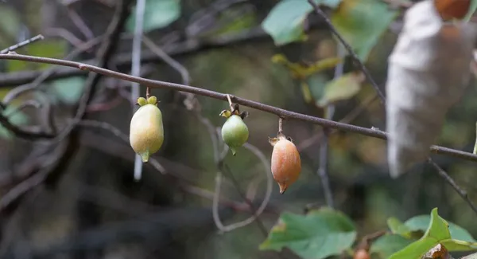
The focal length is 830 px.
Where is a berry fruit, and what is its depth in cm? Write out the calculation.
Pixel: (146, 128)
Edge pixels: (144, 162), (149, 97)
Size in pixels = sqrt((149 - 144)^2 + (162 - 97)^2) = 65 px
True size: about 2.9 cm
Distance from the camera = focal length * true size / size in pixels = 830 * 2.9 / 65 = 37.0 cm
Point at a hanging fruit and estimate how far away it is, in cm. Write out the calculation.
Pixel: (285, 161)
Edge pixels: (281, 131), (284, 192)
Size in pixels = sqrt((284 - 281)^2 + (192 - 131)^2) = 61 px
True size: about 2.8 cm
Distance from the camera = focal length * true size / size in pixels = 830 * 2.8 / 61 = 38.1 cm
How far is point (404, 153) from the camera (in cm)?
32.3
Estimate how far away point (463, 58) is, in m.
0.323
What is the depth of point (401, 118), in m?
0.322
